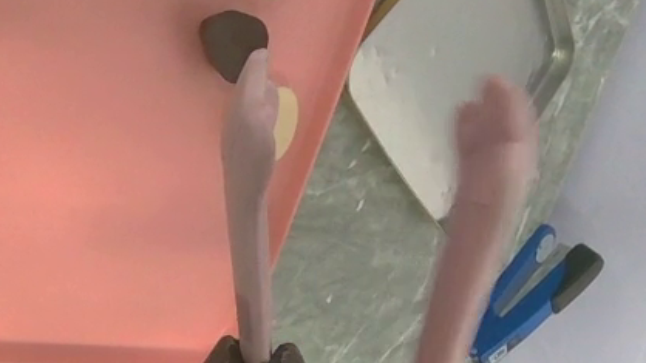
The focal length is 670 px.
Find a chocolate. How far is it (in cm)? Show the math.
Location: (235, 34)
Edges: (210, 62), (250, 16)
Apparent size = √((250 - 210)² + (62 - 16)²) = 61 px
Real size ≈ 2.8 cm
Distance from the camera = focal length × real size / apparent size = 670 × 2.8 / 61 = 30.8 cm
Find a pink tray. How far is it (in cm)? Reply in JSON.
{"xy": [20, 246], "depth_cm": 29.7}
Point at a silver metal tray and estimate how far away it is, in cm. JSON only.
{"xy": [472, 19], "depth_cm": 43.3}
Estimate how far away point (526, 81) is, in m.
0.51
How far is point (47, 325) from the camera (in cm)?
32.2
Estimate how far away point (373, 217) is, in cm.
45.1
